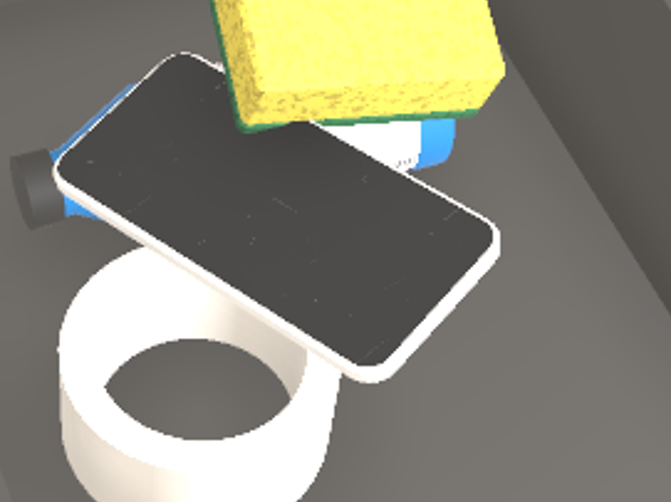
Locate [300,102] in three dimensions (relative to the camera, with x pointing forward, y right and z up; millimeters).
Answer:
(670, -13, 54)

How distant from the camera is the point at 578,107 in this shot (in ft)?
2.557

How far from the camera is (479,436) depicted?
27.81 inches

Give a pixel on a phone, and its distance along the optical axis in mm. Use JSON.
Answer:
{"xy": [281, 218], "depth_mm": 659}

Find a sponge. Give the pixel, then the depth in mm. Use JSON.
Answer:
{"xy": [352, 30], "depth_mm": 674}

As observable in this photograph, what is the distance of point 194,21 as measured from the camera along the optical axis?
0.823 m

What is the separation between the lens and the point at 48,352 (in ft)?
2.329

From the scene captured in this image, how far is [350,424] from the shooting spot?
0.704 metres

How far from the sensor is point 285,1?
671mm

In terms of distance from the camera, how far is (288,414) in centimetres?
64.7

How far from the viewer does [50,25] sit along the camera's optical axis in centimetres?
81.3
